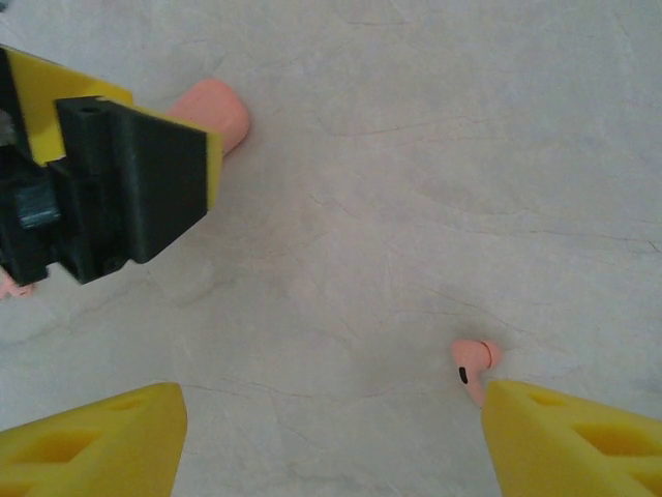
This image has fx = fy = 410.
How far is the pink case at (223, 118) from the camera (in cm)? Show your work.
Physical size ≈ 4.4 cm
Edge pixels: (187, 92), (246, 135)
Size in the image = √((246 − 187)² + (135 − 92)²) = 73 px
Depth = focal length × physical size / size in the image = 410 × 4.4 / 73 = 24.7 cm
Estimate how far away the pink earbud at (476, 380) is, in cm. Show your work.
Physical size ≈ 3.0 cm
Edge pixels: (476, 340), (476, 403)
Size in the image = 403 − 340 = 63 px
Depth = focal length × physical size / size in the image = 410 × 3.0 / 63 = 19.5 cm
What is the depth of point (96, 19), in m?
0.30
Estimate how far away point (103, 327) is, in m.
0.26
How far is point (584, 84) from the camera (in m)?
0.20
